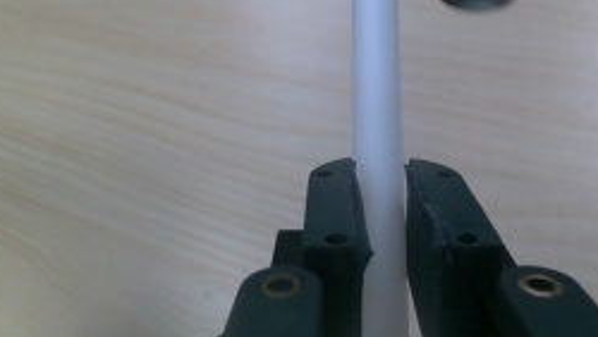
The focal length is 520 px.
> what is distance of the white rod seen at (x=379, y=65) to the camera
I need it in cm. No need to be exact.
approximately 12 centimeters
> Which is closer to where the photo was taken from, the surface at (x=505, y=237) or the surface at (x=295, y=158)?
the surface at (x=505, y=237)
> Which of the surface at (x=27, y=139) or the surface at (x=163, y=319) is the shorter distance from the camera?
the surface at (x=163, y=319)
